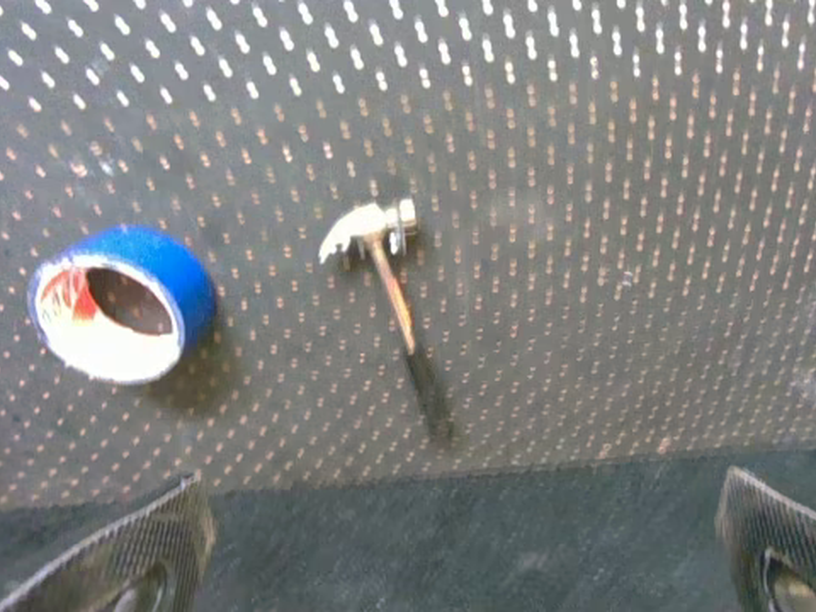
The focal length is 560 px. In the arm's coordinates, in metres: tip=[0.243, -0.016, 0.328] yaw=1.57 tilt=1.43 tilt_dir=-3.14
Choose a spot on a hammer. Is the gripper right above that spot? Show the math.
Hammer: pixel (373, 226)
Going straight down, the gripper lands: below the picture
Offset right in the picture ≈ -0.065 m
Offset up in the picture ≈ 0.257 m
Picture right, in the arm's axes = (cos(yaw), sin(yaw)) = (cos(1.57), sin(1.57)) = (0.001, 1.000)
Picture up, in the arm's axes = (-sin(yaw), cos(yaw)) = (-1.000, 0.001)
Move = offset right × picture right + offset up × picture up = -0.065 × (0.001, 1.000) + 0.257 × (-1.000, 0.001) = (-0.257, -0.065) m
Target = tip + move = (0.243, -0.016) + (-0.257, -0.065) = (-0.014, -0.081) m
Length of the move = √((-0.257)² + (-0.065)²) = 0.265 m
Lined up (within 0.02 m)? 0.265 ≥ 0.02, so no
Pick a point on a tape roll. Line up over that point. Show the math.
Tape roll: pixel (119, 294)
Going straight down, the gripper lands: below the picture
Offset right in the picture ≈ -0.238 m
Offset up in the picture ≈ 0.239 m
Picture right, in the arm's axes = (cos(yaw), sin(yaw)) = (cos(1.57), sin(1.57)) = (0.001, 1.000)
Picture up, in the arm's axes = (-sin(yaw), cos(yaw)) = (-1.000, 0.001)
Move = offset right × picture right + offset up × picture up = -0.238 × (0.001, 1.000) + 0.239 × (-1.000, 0.001) = (-0.239, -0.238) m
Target = tip + move = (0.243, -0.016) + (-0.239, -0.238) = (0.004, -0.254) m
Length of the move = √((-0.239)² + (-0.238)²) = 0.337 m
Lined up before moving (within 0.02 m)? 0.337 ≥ 0.02, so no
